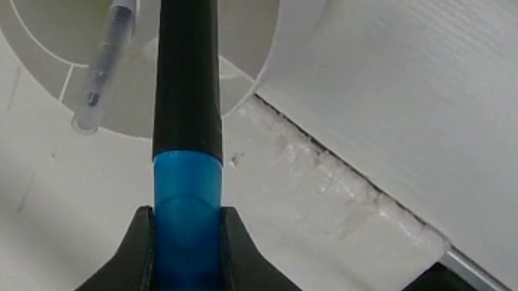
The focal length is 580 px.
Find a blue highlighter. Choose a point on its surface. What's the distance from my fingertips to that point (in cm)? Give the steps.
Where the fingertips would meet: pixel (192, 200), depth ≈ 14.9 cm
Blue highlighter: pixel (188, 124), depth ≈ 13.4 cm
Forward = object depth - fingertip depth = 13.4 - 14.9 = -1.5 cm
Right of the fingertips ≈ -0.1 cm
Down from the fingertips ≈ -1.9 cm
Total distance = sqrt(forward^2 + right^2 + down^2) = sqrt((-1.5)^2 + (-0.1)^2 + (-1.9)^2) = 2.4 cm
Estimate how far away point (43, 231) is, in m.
0.486
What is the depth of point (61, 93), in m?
0.273
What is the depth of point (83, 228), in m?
0.458
